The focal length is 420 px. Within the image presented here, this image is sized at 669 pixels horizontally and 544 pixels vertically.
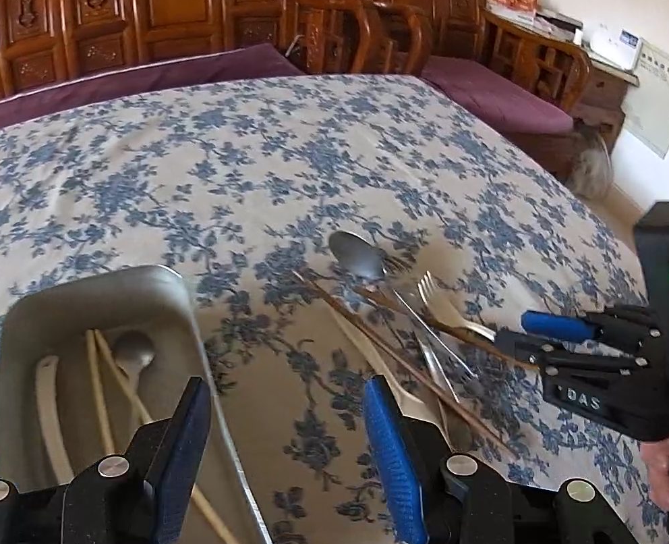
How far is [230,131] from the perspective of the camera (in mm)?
495

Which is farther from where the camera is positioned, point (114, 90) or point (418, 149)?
point (114, 90)

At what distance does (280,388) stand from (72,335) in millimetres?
150

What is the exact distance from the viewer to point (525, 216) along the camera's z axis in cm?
44.2

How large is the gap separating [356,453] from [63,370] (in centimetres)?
20.0

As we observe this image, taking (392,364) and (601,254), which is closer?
(392,364)

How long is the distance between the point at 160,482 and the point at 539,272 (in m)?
0.389

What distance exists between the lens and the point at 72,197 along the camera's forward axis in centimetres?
36.8

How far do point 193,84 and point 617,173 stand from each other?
178.8cm

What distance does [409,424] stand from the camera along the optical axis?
9.7cm

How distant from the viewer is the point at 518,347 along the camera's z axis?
25.9 centimetres

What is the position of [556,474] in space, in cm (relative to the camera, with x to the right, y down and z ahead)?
(15.4, 13.4, 22.8)

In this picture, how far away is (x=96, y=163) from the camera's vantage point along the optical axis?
16.29 inches

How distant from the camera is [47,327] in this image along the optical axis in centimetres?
22.6

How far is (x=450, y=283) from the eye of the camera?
34.6 centimetres

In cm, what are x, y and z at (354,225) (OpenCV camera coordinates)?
(1.9, -4.3, 38.3)

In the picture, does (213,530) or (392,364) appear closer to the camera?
(213,530)

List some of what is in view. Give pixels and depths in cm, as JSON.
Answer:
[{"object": "metal tray", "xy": [182, 297], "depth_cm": 24.6}]
